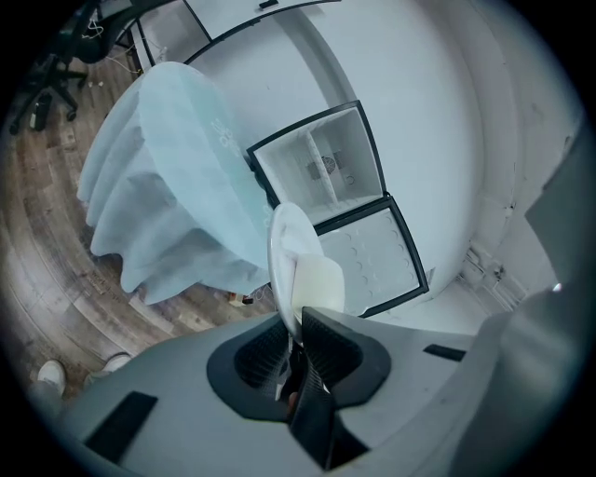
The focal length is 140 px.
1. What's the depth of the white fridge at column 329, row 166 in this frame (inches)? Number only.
25.8
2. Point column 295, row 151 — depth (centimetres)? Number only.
62.1
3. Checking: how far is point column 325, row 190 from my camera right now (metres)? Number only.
0.721
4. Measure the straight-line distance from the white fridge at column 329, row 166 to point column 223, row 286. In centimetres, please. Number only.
69.0
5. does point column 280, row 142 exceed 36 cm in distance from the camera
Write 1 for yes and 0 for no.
1
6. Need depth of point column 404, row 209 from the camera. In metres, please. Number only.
1.091
